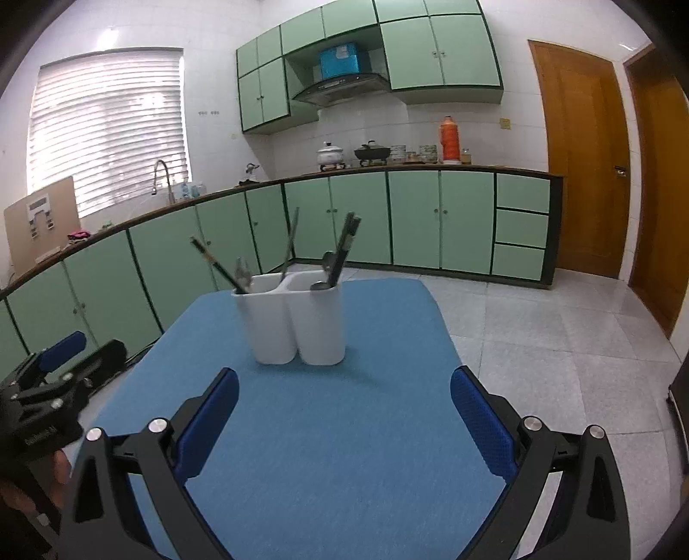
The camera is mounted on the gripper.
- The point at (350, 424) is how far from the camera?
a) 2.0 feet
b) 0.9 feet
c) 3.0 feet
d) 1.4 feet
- b)
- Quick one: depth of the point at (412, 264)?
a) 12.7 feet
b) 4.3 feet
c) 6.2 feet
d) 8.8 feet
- c)
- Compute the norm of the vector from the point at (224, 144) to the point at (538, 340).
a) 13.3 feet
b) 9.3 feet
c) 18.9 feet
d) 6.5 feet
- b)
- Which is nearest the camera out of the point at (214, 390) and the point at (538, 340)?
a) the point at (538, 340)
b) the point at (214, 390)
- b)
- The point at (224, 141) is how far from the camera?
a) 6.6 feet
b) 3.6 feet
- a)
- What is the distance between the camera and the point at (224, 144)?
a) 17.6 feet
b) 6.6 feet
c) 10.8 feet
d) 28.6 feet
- b)
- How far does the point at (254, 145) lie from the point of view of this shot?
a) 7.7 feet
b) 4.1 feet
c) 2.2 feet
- a)
